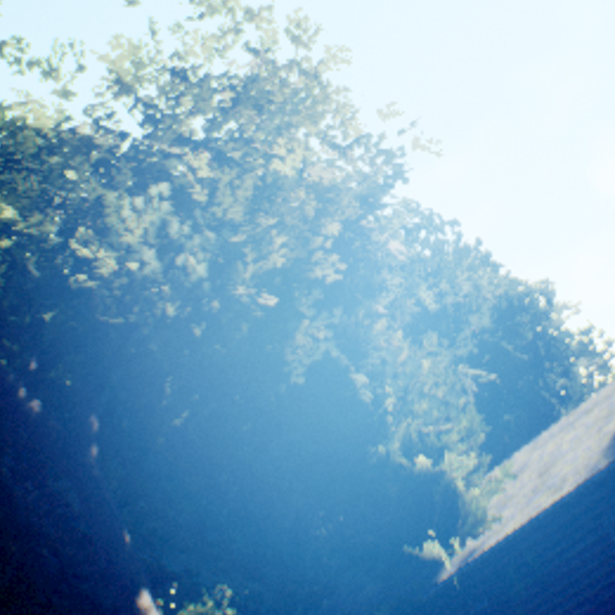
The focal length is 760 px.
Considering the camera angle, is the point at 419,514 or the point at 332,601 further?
the point at 332,601

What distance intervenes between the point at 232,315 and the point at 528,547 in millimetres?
9948

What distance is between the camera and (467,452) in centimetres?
2293

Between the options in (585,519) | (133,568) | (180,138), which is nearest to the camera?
(133,568)

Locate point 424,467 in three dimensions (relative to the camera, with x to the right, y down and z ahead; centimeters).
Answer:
(332, 423, 2113)

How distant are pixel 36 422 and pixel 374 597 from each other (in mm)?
12366

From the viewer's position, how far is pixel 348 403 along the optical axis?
22.4 meters

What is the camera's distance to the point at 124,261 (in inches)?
688

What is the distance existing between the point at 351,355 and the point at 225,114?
7.51 m

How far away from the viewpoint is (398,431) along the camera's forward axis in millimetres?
22346

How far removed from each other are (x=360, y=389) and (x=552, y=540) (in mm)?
6121

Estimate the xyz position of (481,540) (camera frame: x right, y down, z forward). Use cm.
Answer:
(451, 576, 1960)

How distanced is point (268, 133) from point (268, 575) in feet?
46.6

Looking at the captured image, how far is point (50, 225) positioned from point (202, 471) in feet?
29.7

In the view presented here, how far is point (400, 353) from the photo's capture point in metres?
24.4

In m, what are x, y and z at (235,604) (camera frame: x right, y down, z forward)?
(-2.96, 13.77, 39.57)

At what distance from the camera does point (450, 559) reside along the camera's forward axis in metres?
20.4

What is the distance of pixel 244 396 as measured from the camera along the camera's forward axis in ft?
70.6

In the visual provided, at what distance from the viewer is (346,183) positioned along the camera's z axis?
72.4 feet

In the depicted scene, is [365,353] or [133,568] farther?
[365,353]

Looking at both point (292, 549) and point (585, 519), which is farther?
point (292, 549)

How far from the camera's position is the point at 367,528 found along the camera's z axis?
2220cm

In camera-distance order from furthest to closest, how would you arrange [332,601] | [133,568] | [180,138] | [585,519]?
1. [332,601]
2. [180,138]
3. [585,519]
4. [133,568]
